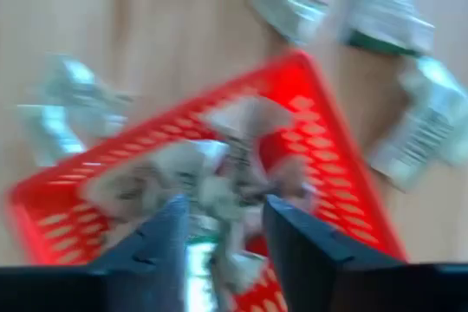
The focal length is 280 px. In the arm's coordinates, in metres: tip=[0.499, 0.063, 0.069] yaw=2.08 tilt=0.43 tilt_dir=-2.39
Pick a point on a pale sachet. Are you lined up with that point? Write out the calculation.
Pale sachet: pixel (219, 261)
Where the gripper would land: (230, 196)
Error right in the image: about -0.005 m
Error up in the image: about -0.033 m
Image right, in the arm's axes = (cos(yaw), sin(yaw)) = (cos(2.08), sin(2.08)) = (-0.487, 0.873)
Image up, in the arm's axes = (-sin(yaw), cos(yaw)) = (-0.873, -0.487)
Move = error right * image right + error up * image up = -0.005 * (-0.487, 0.873) + (-0.033) * (-0.873, -0.487) = (0.031, 0.012) m
Target = tip + move = (0.499, 0.063) + (0.031, 0.012) = (0.530, 0.075) m
Length of the move = sqrt(0.031^2 + 0.012^2) = 0.033 m
Lined up (within 0.02 m)? 0.033 >= 0.02, so no
